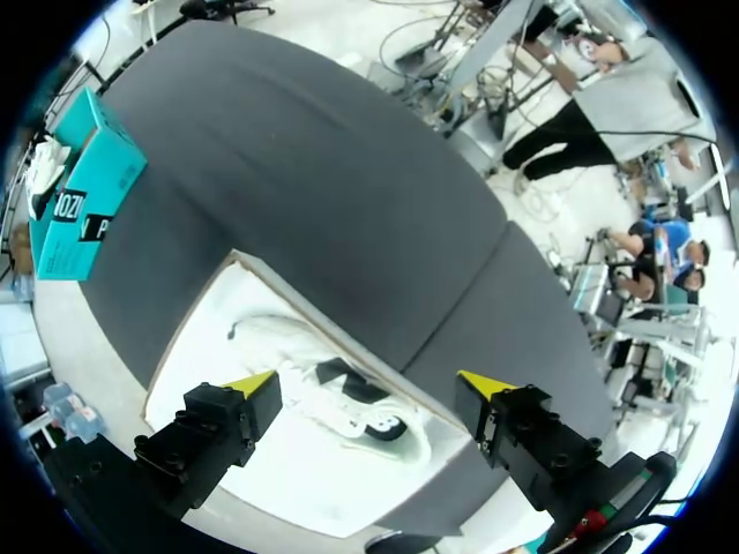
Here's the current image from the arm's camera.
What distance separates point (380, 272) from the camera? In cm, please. Roughly 34.7cm from the viewpoint.
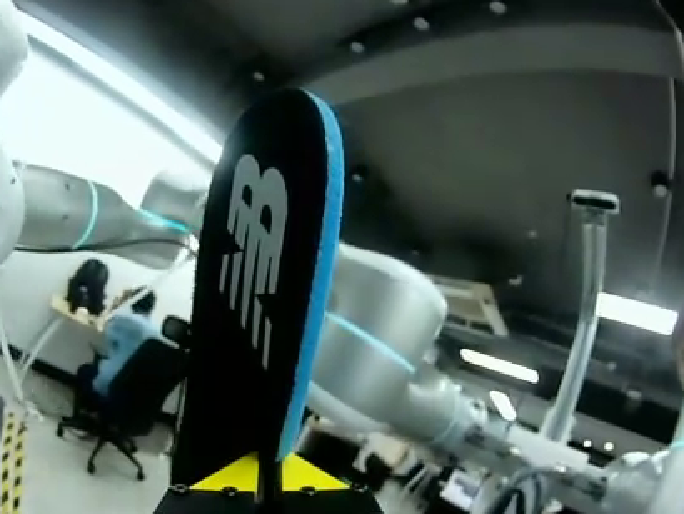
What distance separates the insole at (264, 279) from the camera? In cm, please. Roughly 11.4cm from the viewpoint.
